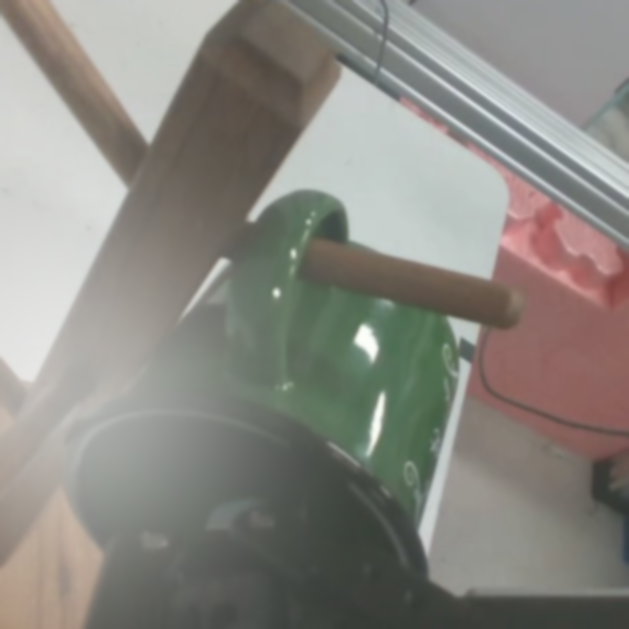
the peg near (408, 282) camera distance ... 17.0 cm
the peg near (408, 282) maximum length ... 4.8 cm
